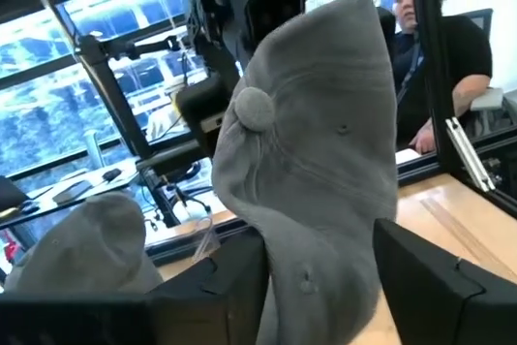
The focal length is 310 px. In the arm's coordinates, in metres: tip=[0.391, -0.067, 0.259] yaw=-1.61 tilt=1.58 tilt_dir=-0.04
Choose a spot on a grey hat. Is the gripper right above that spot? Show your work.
Grey hat: at (88, 258)
Where the gripper would land: (334, 257)
Gap right in the picture ≈ -0.344 m
Gap up in the picture ≈ 0.270 m
Picture right, in the arm's axes = (cos(yaw), sin(yaw)) = (cos(-1.61), sin(-1.61)) = (-0.039, -0.999)
Picture up, in the arm's axes = (-sin(yaw), cos(yaw)) = (0.999, -0.039)
Move = gap right · picture right + gap up · picture up = -0.344 · (-0.039, -0.999) + 0.270 · (0.999, -0.039) = (0.283, 0.333) m
Goal = tip + move = (0.391, -0.067) + (0.283, 0.333) = (0.674, 0.266) m
Length of the move = √(0.283² + 0.333²) = 0.437 m
Lined up (within 0.02 m)? 0.437 ≥ 0.02, so no
